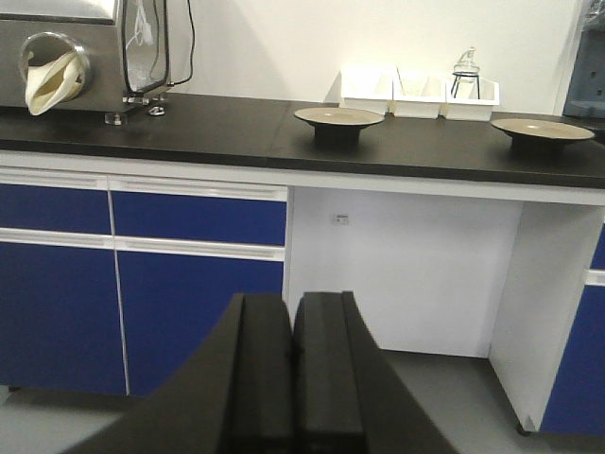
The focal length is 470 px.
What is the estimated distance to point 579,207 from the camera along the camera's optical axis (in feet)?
3.474

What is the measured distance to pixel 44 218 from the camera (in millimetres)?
1056

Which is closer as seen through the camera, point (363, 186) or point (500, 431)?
point (363, 186)

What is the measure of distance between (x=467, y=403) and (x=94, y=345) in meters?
1.043

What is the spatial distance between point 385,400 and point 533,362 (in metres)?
1.366

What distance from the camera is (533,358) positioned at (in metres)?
1.235

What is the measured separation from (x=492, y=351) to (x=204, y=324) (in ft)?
3.068

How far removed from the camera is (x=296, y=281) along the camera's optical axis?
58.12 inches

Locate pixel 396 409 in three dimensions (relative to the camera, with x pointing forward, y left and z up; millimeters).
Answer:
(72, -16, -31)

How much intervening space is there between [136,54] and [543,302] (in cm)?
123.9

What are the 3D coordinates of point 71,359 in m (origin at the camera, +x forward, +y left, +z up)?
(1.181, 0.543, -0.378)

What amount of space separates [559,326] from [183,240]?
0.899m

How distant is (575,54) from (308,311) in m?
1.770

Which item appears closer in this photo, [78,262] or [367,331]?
[367,331]

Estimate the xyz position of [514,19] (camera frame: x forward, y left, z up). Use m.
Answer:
(1.509, -0.714, 0.600)

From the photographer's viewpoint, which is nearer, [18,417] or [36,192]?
[36,192]

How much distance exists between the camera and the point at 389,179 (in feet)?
3.155

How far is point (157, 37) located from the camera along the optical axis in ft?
4.638

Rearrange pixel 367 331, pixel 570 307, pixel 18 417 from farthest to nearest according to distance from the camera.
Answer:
pixel 18 417, pixel 570 307, pixel 367 331

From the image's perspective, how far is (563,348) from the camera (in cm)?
109.7

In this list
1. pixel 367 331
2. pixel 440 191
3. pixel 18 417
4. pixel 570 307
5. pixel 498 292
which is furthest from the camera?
pixel 498 292

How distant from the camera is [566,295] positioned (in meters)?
1.096

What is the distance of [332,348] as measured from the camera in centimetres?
8.8
